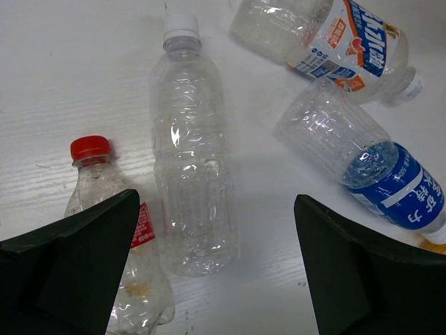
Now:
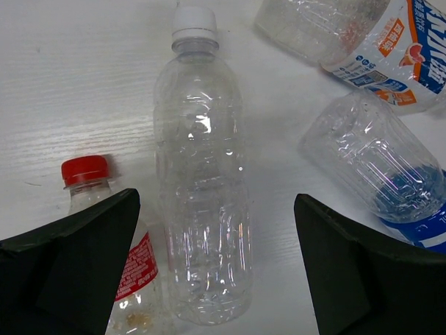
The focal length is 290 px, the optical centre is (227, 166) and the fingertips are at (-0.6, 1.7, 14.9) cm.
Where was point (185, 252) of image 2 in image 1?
[179, 215]
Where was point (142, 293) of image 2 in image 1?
[142, 254]
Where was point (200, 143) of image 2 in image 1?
[190, 127]
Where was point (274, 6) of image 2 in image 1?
[245, 13]
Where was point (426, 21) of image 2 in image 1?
[362, 21]
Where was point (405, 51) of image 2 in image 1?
[349, 43]
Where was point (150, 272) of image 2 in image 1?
[149, 233]
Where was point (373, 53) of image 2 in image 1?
[324, 45]
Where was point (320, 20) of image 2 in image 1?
[280, 21]
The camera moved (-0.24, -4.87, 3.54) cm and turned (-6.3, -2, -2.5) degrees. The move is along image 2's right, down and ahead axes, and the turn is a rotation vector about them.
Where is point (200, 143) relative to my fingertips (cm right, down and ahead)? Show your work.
Match in image 1: (190, 127)
Lens distortion: small
Without the rotation = (190, 127) rotated by (6.3, 2, 2.5) degrees = (202, 93)
Parallax in y = 93 - 143 = -50 px
Pixels from centre = 93 - 166 = -73 px
Depth = (focal length · move down - pixels from centre · move ahead) / parallax = (290 · (-4.87) - (-73) · 3.54) / (-50) = (-1412.3 - (-258.42)) / (-50) = -1153.88 / (-50) = 23.1 cm
Right of the camera = (x - centre x) · depth / focal length = (200 - 227) · 23.1 / 290 = -2.2 cm
Down from the camera = (y - centre y) · depth / focal length = (143 - 166) · 23.1 / 290 = -1.8 cm
From the fingertips = (right, down, depth) - fingertips = (-2.2, -1.8, 23.1) - (-0.6, 1.7, 14.9) = (-1.6, -3.5, 8.2) cm
Between the fingers? no
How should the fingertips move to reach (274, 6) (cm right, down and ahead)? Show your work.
Match in image 1: (245, 13)
Lens distortion: small
Without the rotation = (245, 13) rotated by (6.3, 2, 2.5) degrees = (265, -30)
Parallax in y = -30 - 6 = -36 px
Pixels from centre = -30 - 166 = -196 px
Depth = (focal length · move down - pixels from centre · move ahead) / parallax = (290 · (-4.87) - (-196) · 3.54) / (-36) = (-1412.3 - (-693.84)) / (-36) = -718.46 / (-36) = 20.0 cm
Right of the camera = (x - centre x) · depth / focal length = (274 - 227) · 20.0 / 290 = 3.2 cm
Down from the camera = (y - centre y) · depth / focal length = (6 - 166) · 20.0 / 290 = -11.0 cm
From the fingertips = (right, down, depth) - fingertips = (3.2, -11.0, 20.0) - (-0.6, 1.7, 14.9) = (3.8, -12.7, 5.1) cm
Between the fingers? no
